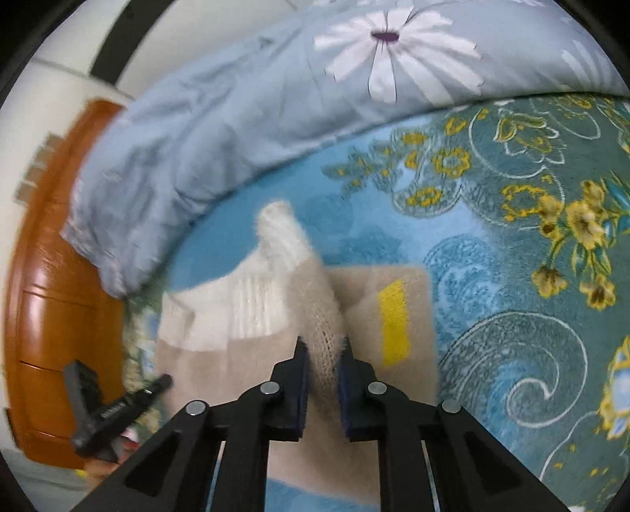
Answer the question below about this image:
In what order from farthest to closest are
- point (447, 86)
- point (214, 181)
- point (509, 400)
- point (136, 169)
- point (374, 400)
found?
point (136, 169), point (214, 181), point (447, 86), point (509, 400), point (374, 400)

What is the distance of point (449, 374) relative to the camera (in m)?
0.159

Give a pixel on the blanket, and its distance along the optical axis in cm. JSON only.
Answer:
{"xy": [512, 276], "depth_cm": 14.5}

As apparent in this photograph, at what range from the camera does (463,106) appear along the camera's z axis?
18.3 cm

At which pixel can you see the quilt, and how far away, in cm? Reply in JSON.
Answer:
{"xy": [275, 98], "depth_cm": 26.0}

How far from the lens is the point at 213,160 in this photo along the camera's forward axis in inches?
13.25

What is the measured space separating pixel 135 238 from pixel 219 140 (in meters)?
0.411

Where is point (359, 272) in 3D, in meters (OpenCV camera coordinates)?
(0.034, -0.003, 0.201)

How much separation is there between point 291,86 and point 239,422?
0.342 m

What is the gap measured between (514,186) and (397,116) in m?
0.148

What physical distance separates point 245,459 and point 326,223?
23.4 centimetres

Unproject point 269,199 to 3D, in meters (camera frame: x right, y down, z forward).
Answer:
(-0.069, -0.105, 0.322)

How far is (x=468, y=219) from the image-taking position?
0.173 m

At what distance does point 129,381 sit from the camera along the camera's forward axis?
616mm

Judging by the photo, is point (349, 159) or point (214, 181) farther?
point (214, 181)

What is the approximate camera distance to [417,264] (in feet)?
0.633

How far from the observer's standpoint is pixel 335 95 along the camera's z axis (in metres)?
0.226

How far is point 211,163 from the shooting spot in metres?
0.341

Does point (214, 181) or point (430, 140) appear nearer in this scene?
point (430, 140)
